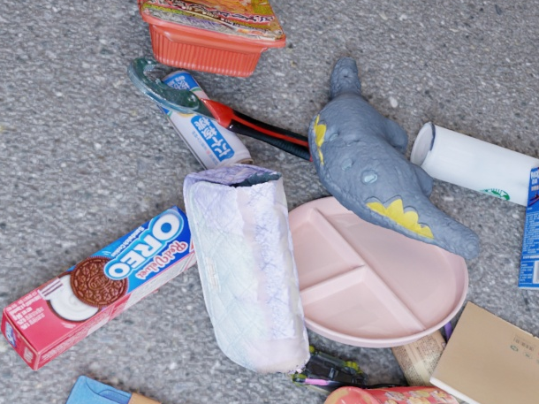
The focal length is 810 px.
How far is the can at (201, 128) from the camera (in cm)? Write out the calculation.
Edges: (165, 76), (232, 164)
Actual size ≈ 12.8 cm
Size in pixels = sqrt((232 - 165)^2 + (164 - 76)^2) = 111 px
Distance from the camera = focal length * actual size / size in pixels = 810 * 12.8 / 111 = 93.4 cm
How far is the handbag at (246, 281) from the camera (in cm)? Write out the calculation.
Edges: (230, 165), (265, 373)
Actual size ≈ 20.5 cm
Size in pixels = sqrt((265 - 230)^2 + (373 - 165)^2) = 211 px
Distance from the camera = focal length * actual size / size in pixels = 810 * 20.5 / 211 = 78.7 cm
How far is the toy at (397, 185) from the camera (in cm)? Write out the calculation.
Edges: (336, 62), (475, 257)
Actual size ≈ 28.1 cm
Size in pixels = sqrt((475 - 336)^2 + (257 - 62)^2) = 239 px
Distance from the camera = focal length * actual size / size in pixels = 810 * 28.1 / 239 = 95.2 cm
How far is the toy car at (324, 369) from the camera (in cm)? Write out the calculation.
Edges: (305, 364), (365, 387)
Actual size ≈ 6.9 cm
Size in pixels = sqrt((365 - 305)^2 + (387 - 364)^2) = 64 px
Distance from the camera = focal length * actual size / size in pixels = 810 * 6.9 / 64 = 87.3 cm
